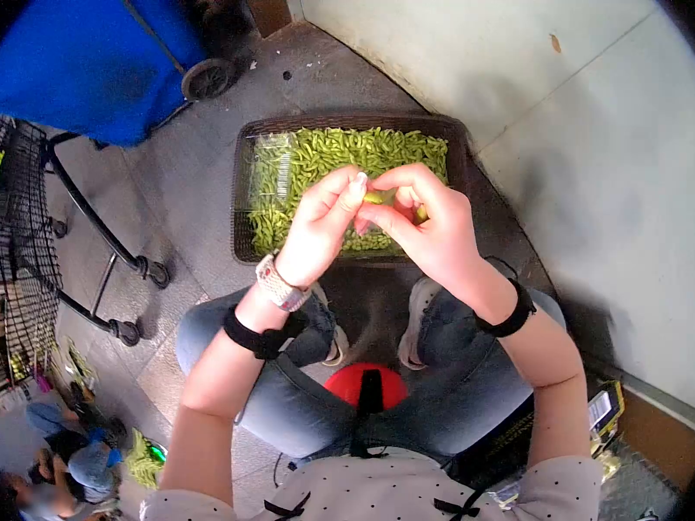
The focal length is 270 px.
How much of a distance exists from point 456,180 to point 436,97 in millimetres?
261

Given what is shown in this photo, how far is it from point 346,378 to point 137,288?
33.22 inches

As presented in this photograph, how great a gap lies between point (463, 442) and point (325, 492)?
336 millimetres

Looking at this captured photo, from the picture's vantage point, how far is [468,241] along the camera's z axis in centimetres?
19.5

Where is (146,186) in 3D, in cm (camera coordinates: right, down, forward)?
(-75.0, -28.5, 76.5)

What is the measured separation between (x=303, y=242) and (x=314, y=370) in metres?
0.662

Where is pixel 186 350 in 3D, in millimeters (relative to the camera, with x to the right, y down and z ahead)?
(-203, 113, 279)

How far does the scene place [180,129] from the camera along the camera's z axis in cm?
74.4

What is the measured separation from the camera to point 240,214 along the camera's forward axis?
2.199ft

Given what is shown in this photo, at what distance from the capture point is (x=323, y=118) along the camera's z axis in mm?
667

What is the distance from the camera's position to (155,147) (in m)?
0.750

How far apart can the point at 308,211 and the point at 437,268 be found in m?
0.113

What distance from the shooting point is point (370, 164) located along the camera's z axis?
69.5 cm

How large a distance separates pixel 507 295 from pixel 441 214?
4.14 inches

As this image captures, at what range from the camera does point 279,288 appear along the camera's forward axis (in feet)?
0.749

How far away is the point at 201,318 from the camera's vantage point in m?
0.295

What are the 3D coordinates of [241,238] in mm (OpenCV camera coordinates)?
(-283, -61, 672)

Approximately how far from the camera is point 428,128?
2.258ft
